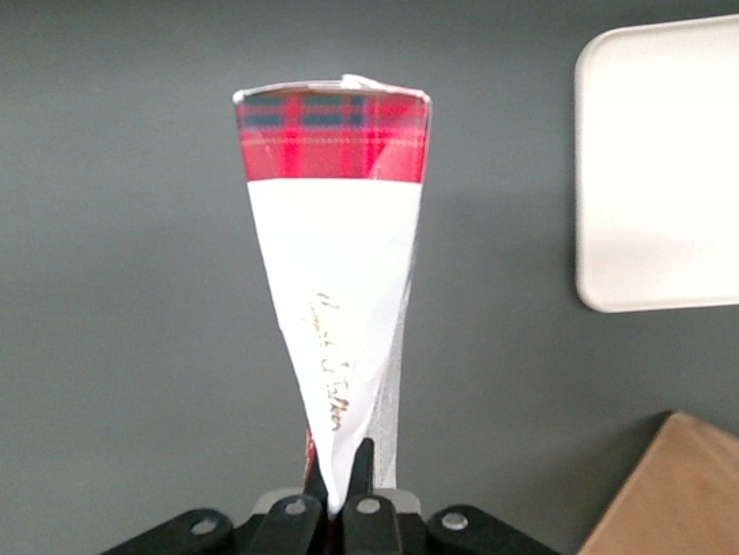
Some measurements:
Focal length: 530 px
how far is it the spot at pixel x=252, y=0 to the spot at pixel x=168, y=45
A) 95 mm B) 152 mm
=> A
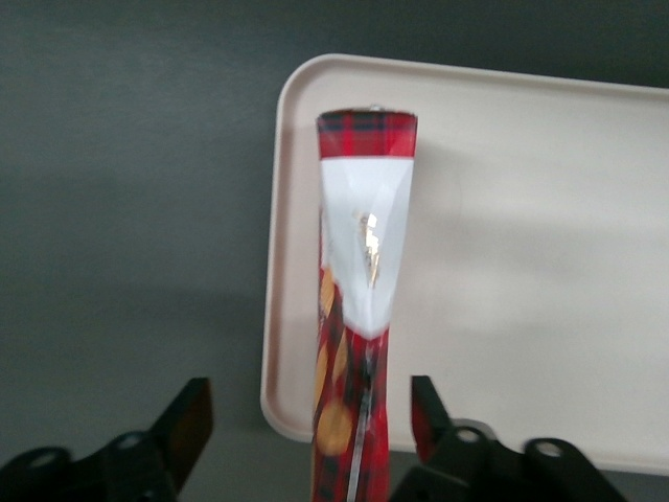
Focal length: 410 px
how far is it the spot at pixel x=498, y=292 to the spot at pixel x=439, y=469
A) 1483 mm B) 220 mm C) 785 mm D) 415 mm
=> B
